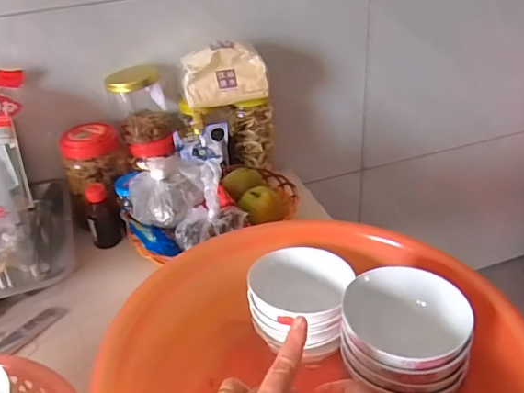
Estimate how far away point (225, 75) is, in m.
0.797
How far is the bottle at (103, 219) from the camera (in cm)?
80.4
